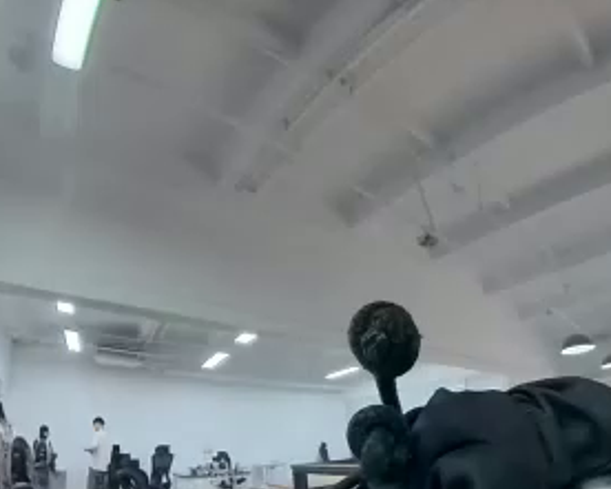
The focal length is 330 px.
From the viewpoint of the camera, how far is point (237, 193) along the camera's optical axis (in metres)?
3.640

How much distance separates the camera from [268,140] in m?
2.940

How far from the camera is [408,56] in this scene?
253.6 centimetres

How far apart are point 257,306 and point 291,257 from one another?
64.9 cm

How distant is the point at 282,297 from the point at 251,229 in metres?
0.738

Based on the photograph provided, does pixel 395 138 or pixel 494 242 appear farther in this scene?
pixel 494 242

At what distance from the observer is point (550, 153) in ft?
9.879

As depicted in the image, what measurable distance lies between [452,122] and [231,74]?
73.29 inches

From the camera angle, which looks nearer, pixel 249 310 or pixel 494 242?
pixel 249 310

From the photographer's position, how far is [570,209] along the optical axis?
137.07 inches

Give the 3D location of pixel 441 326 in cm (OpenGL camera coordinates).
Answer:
(192.5, -115.8, -455.5)

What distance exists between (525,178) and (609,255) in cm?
221.7

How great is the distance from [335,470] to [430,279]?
3.218 meters

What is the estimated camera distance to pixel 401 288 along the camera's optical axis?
4422mm

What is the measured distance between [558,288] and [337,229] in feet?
13.363

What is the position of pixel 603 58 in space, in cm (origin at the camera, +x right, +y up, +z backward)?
(208.3, 171.9, -196.0)

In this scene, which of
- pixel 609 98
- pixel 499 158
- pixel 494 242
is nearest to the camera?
pixel 609 98

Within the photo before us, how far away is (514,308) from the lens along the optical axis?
558.1 centimetres

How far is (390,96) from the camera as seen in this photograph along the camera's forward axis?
2.856 m

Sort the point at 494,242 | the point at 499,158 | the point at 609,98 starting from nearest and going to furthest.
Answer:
the point at 609,98, the point at 499,158, the point at 494,242

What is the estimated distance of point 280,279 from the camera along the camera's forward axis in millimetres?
3614

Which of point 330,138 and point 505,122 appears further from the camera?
point 330,138

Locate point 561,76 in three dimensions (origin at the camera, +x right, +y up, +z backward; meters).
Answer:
(1.888, 1.579, -2.253)
